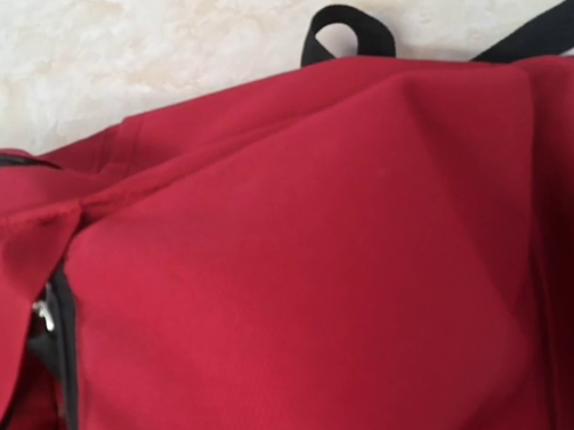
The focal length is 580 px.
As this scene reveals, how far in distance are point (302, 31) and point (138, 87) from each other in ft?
0.355

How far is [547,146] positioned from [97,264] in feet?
0.544

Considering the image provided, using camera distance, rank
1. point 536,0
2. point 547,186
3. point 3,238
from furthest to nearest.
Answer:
point 536,0
point 547,186
point 3,238

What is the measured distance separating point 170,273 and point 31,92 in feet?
1.039

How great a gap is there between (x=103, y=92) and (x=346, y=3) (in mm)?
163

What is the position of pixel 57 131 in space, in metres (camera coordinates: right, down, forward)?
(-0.149, -0.055, 0.362)

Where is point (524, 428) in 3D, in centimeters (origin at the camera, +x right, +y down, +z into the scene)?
(8.3, 7.4, 18.6)

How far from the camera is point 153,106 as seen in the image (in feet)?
1.131

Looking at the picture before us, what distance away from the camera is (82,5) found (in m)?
0.404

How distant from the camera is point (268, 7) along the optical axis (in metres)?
0.348

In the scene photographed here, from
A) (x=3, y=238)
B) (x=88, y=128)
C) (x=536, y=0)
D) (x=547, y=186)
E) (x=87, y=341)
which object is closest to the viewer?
(x=87, y=341)

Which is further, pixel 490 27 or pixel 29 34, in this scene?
pixel 29 34

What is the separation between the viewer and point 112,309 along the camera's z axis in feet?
0.427

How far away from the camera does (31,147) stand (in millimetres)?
365

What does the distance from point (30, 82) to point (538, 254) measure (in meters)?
0.348

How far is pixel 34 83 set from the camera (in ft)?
1.272

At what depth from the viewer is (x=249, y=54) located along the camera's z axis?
1.111 feet

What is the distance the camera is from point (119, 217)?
5.72 inches

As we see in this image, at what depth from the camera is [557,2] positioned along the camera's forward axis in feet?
0.961

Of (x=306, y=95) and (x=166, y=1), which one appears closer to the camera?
(x=306, y=95)

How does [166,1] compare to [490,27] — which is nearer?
[490,27]

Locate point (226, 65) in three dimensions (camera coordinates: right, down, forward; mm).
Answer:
(-36, -89, 341)

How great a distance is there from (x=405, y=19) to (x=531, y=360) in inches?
7.93
